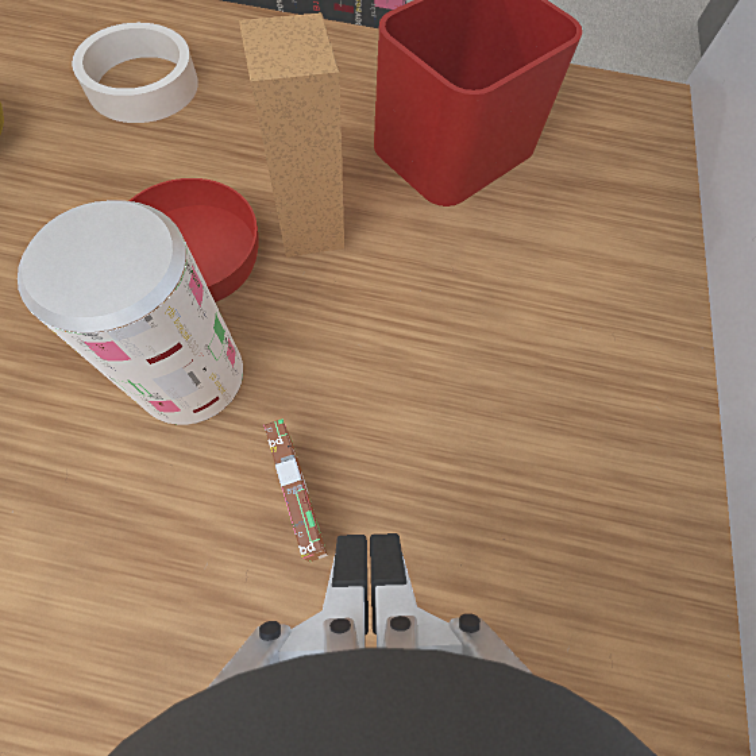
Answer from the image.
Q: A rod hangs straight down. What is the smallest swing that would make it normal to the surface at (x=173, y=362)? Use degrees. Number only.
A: 90
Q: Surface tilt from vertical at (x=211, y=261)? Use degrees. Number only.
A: 90
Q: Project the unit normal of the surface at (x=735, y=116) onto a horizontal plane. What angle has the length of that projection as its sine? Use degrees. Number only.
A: 90
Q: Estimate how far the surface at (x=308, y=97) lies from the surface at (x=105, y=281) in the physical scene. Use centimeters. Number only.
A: 13.5
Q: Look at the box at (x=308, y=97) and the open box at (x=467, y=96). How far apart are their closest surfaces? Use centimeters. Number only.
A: 5.9
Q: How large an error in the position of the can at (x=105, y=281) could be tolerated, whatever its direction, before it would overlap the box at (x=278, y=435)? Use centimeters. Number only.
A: 4.0
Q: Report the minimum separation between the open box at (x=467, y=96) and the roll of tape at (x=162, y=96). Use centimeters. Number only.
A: 16.1
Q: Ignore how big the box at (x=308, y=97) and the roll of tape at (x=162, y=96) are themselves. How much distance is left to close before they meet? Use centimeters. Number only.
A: 13.6
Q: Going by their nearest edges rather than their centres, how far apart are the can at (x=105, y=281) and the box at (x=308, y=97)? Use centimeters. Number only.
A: 7.6
